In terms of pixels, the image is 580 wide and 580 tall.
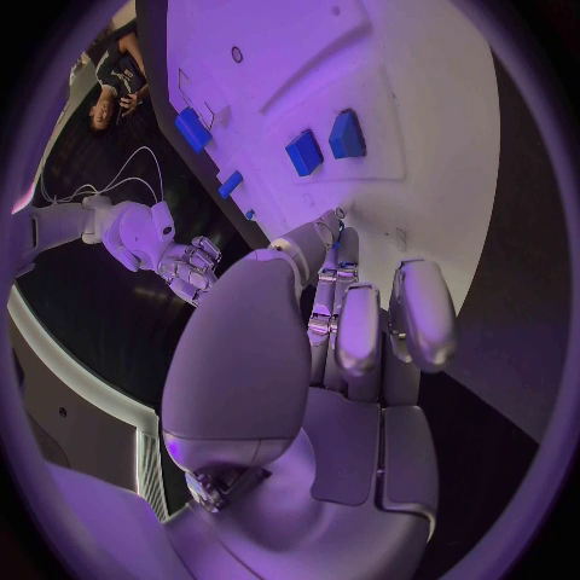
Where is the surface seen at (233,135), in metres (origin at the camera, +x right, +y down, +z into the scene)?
(-0.071, -0.153, 0.161)

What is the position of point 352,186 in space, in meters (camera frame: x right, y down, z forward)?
(0.045, -0.063, 0.110)

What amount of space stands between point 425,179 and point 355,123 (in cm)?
4.6

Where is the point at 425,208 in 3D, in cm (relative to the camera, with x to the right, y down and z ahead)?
(8.2, -4.0, 7.6)

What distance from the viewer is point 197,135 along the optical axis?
0.179 meters

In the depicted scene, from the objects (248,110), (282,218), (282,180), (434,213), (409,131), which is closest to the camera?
(409,131)

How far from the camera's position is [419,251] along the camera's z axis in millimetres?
102

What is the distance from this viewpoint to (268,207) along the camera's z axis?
237mm

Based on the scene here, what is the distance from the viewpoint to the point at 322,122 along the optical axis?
81mm

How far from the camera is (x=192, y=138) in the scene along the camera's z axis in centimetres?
17.9

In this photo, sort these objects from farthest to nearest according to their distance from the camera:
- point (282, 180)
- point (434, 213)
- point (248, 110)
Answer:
point (282, 180)
point (248, 110)
point (434, 213)

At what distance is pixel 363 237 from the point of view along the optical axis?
5.66 inches

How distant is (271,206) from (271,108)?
135mm

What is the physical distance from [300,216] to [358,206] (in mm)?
96

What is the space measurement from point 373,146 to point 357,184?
0.106ft

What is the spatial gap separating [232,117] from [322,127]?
0.120m

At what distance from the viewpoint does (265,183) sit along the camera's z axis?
7.72 inches

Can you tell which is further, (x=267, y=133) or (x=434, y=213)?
(x=267, y=133)

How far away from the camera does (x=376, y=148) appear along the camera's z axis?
7.2 cm

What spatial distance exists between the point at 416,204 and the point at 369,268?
0.311 feet

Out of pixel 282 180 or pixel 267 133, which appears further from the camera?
pixel 282 180

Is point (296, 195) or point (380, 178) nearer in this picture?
point (380, 178)

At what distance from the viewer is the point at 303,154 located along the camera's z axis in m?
0.095
